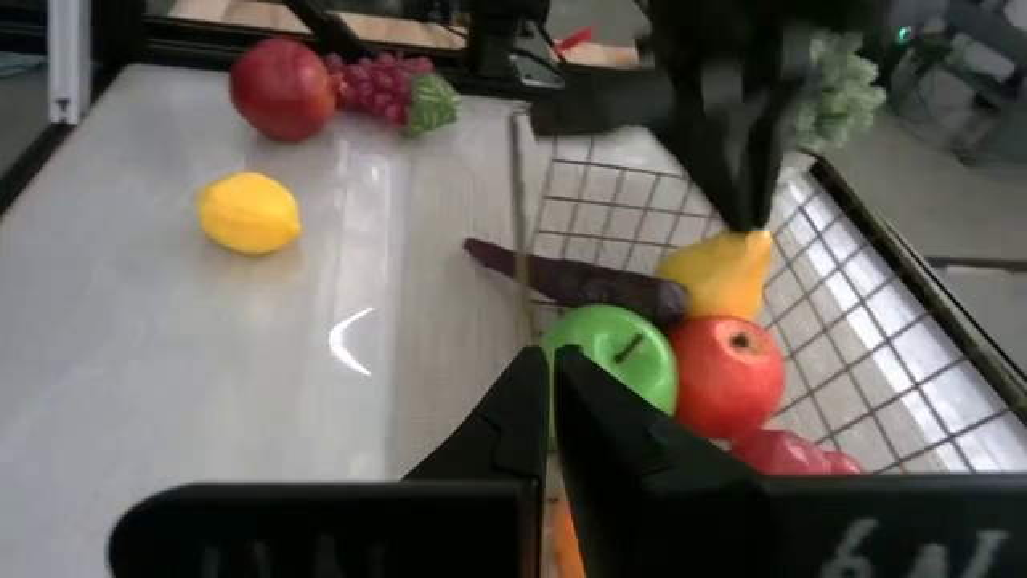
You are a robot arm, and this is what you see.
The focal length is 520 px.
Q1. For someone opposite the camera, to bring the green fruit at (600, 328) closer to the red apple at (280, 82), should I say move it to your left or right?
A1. right

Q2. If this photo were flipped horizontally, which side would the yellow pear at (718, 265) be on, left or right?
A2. left

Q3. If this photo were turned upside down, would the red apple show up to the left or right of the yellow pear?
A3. right

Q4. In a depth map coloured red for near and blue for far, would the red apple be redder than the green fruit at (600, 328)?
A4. no

